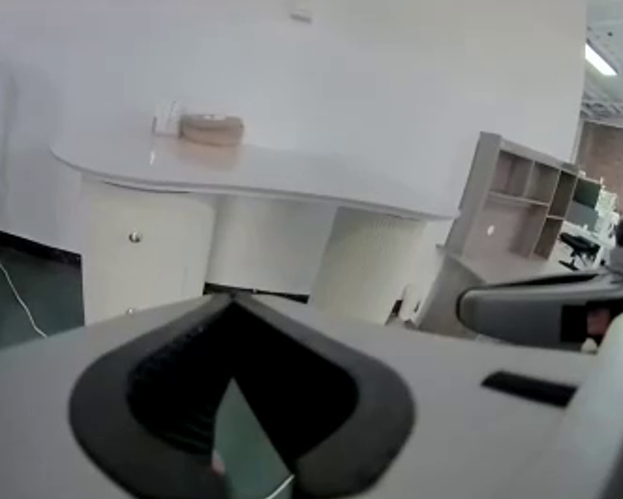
The spot at pixel [306, 12] appears at a camera distance of 82.2 cm.
From the lens, the spot at pixel [60, 60] is about 63.5 cm away.
Straight-line distance, the spot at pixel [62, 29] to the spot at pixel [60, 60]: 13.6 cm.
Seen from the camera, the spot at pixel [94, 211] lies at a depth of 52.7 cm.
Looking at the spot at pixel [308, 167] and the spot at pixel [104, 299], what sits nearer the lens is the spot at pixel [104, 299].
Seen from the camera, the spot at pixel [62, 29] lies at a depth of 57.3 cm.
Looking through the camera, the spot at pixel [14, 289] is about 82.5 cm away.
